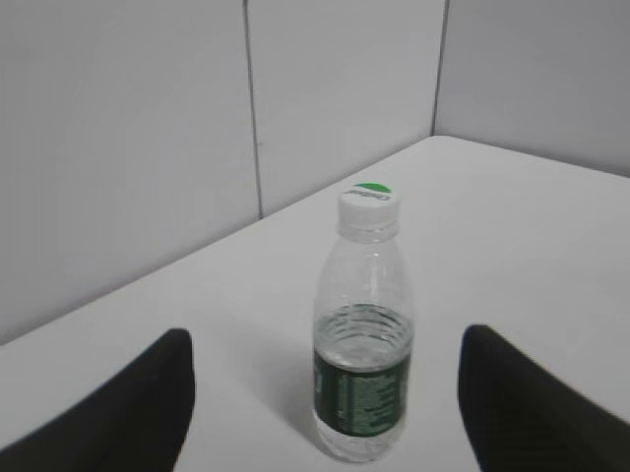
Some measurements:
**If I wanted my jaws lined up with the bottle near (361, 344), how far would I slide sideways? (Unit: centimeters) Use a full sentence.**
With respect to the gripper tips, the lateral displacement of the bottle near (361, 344) is 2.2 cm to the right.

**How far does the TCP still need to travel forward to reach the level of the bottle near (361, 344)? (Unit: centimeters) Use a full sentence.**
Along the tool axis, the bottle near (361, 344) sits beyond the tool tip by 12.8 cm.

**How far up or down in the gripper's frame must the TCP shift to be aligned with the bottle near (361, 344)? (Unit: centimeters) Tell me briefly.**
It's 8.6 cm down in the gripper's frame.

